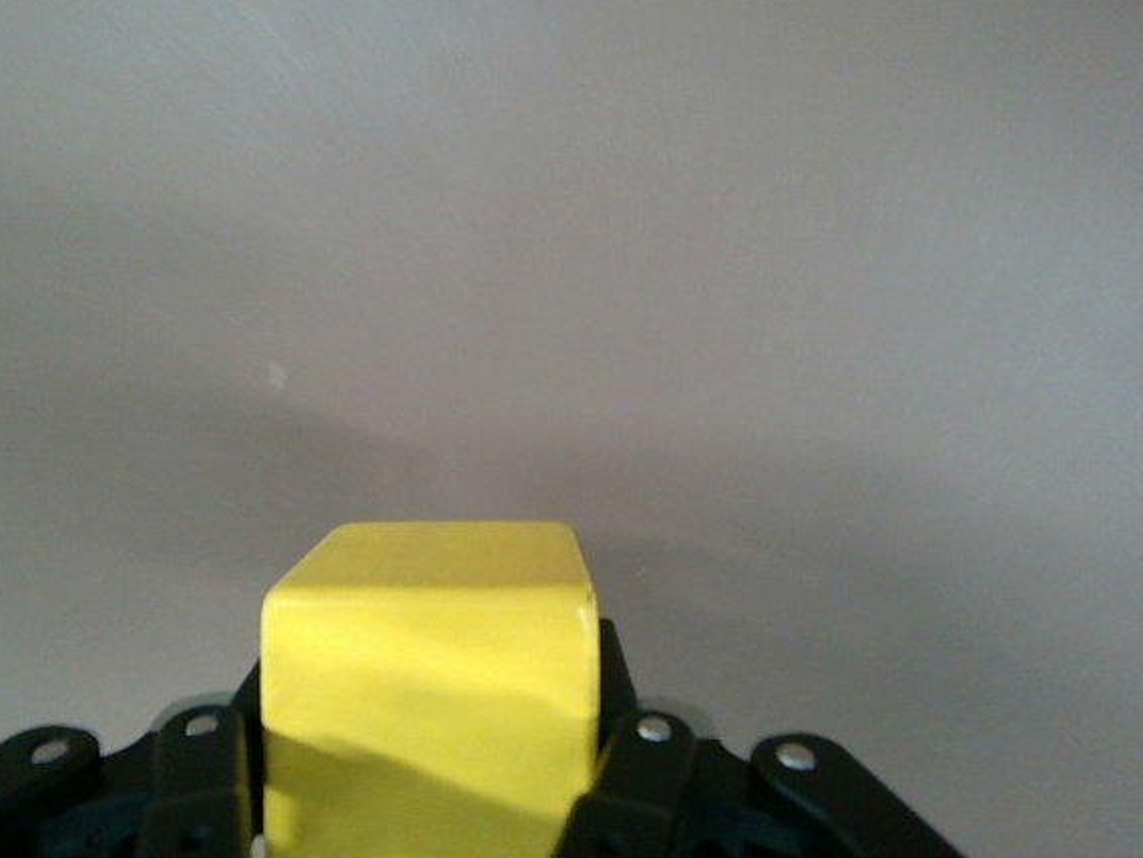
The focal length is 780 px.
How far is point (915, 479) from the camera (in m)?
0.225
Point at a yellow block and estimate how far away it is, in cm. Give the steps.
Location: (430, 648)
Edge pixels: (262, 690), (597, 690)
Size in the image = 597 − 262 = 335 px
Real size ≈ 4.9 cm
Distance from the camera = focal length × real size / size in the image = 780 × 4.9 / 335 = 11.4 cm
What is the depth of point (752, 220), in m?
0.217
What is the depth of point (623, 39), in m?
0.212
